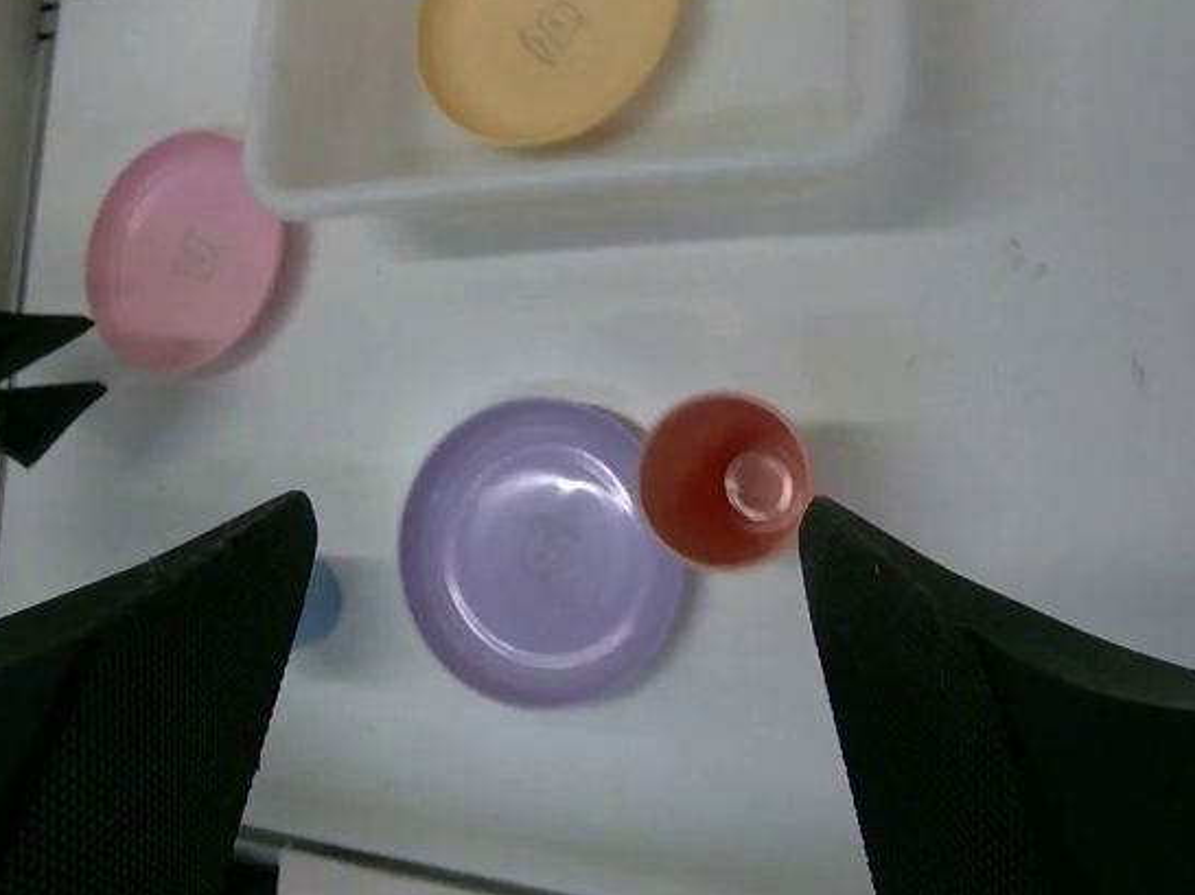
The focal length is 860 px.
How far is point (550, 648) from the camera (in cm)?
56.4
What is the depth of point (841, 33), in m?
0.544
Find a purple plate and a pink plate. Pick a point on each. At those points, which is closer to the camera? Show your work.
Purple plate: at (541, 591), depth ≈ 57.0 cm
Pink plate: at (187, 248), depth ≈ 70.4 cm
Depths: 57.0 < 70.4
Closer: purple plate
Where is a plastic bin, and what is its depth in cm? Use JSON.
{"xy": [780, 79], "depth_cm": 55.3}
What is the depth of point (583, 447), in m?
0.572
